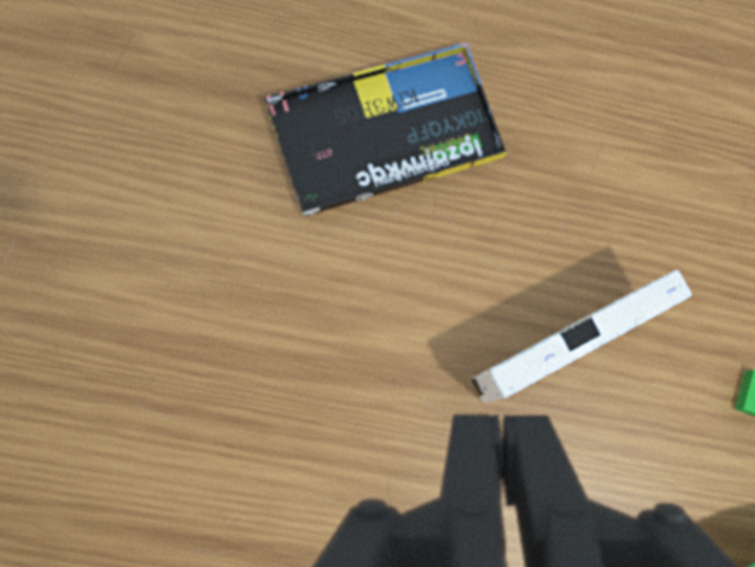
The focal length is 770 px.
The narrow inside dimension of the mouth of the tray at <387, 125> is 6.9 cm.
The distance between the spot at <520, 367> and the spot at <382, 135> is 17.2 cm.
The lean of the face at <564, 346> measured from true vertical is 90°.
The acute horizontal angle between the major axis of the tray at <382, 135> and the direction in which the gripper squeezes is 20°.
